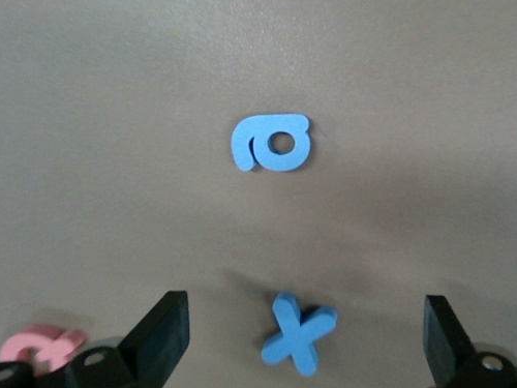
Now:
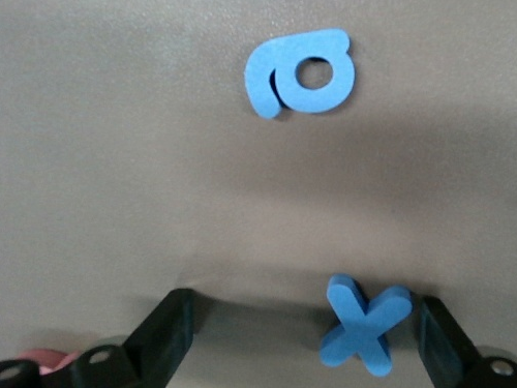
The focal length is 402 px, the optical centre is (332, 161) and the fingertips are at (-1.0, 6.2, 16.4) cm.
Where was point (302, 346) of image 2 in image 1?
[249, 344]
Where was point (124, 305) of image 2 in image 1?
[116, 295]
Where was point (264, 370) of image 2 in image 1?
[217, 361]
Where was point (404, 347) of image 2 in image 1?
[328, 355]
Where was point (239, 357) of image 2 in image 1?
[199, 347]
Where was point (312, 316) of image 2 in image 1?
[260, 321]
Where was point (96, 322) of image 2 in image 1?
[92, 306]
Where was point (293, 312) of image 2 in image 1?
[246, 317]
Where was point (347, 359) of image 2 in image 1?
[283, 359]
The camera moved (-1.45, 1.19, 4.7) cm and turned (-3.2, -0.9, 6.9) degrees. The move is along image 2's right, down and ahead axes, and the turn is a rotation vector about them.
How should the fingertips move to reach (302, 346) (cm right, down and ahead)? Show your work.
Same point in image 1: (249, 344)
Lens distortion: small
Without the rotation = (249, 344) rotated by (3.2, 0.9, -6.9) degrees = (278, 325)
Disparity in x = 278 − 302 = -24 px
Pixels from centre = 278 − 332 = -54 px
Depth = (focal length × move right − pixels from centre × move ahead) ÷ disparity = (402 × (-1.45) − (-54) × 4.7) ÷ (-24) = (-582.9 − (-253.8)) ÷ (-24) = -329.1 ÷ (-24) = 13.7 cm
Right of the camera = (x − centre x) × depth ÷ focal length = (302 − 332) × 13.7 ÷ 402 = -1.0 cm
Down from the camera = (y − centre y) × depth ÷ focal length = (346 − 161) × 13.7 ÷ 402 = 6.3 cm
Offset = (right, down, depth) − fingertips = (-1.0, 6.3, 13.7) − (-1.0, 6.2, 16.4) = (0.0, 0.1, -2.7) cm
Between the fingers? maybe
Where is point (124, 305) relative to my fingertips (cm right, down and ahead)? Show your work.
Same point in image 1: (116, 295)
Lens distortion: small
Without the rotation = (116, 295) rotated by (3.2, 0.9, -6.9) degrees = (144, 293)
Disparity in x = 144 − 124 = 20 px
Pixels from centre = 144 − 332 = -188 px
Depth = (focal length × move right − pixels from centre × move ahead) ÷ disparity = (402 × (-1.45) − (-188) × 4.7) ÷ 20 = (-582.9 − (-883.6)) ÷ 20 = 300.7 ÷ 20 = 15.0 cm
Right of the camera = (x − centre x) × depth ÷ focal length = (124 − 332) × 15.0 ÷ 402 = -7.8 cm
Down from the camera = (y − centre y) × depth ÷ focal length = (305 − 161) × 15.0 ÷ 402 = 5.4 cm
Offset = (right, down, depth) − fingertips = (-7.8, 5.4, 15.0) − (-1.0, 6.2, 16.4) = (-6.8, -0.8, -1.4) cm
Between the fingers? no
